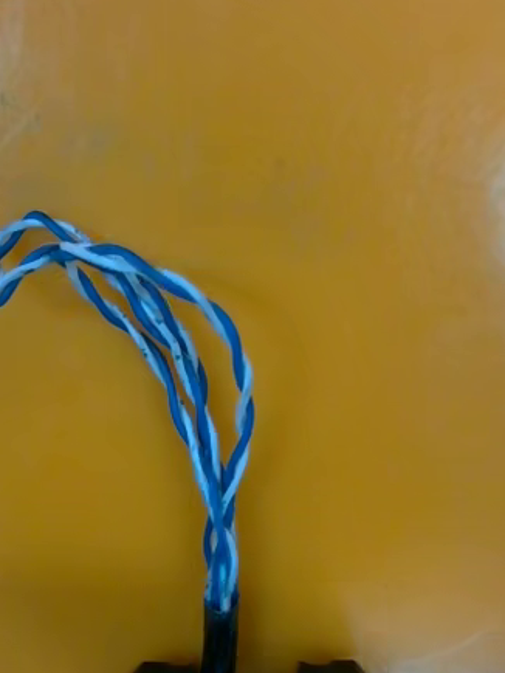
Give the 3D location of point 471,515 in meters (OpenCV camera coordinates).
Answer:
(0.034, 0.028, 0.094)

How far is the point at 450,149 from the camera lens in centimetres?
8.5

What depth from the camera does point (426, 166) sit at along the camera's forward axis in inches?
3.37

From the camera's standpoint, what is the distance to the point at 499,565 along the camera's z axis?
96mm

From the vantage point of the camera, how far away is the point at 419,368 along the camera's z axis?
90 millimetres

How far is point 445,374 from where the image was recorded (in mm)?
90

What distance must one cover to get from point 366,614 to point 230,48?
0.086 meters

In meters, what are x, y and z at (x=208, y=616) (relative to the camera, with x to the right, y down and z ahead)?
(-0.007, 0.044, 0.093)

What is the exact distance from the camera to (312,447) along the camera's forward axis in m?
0.091

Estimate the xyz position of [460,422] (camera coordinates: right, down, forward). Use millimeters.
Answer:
(31, 13, 92)

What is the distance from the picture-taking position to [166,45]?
8.2 centimetres

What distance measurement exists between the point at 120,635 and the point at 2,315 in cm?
5.3

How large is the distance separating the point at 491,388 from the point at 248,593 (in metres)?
0.049

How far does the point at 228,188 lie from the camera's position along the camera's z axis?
85 millimetres

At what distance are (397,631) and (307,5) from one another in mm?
94

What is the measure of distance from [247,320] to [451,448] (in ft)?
0.121

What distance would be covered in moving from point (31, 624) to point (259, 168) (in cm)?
7.8

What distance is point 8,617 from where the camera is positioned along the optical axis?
0.306 feet
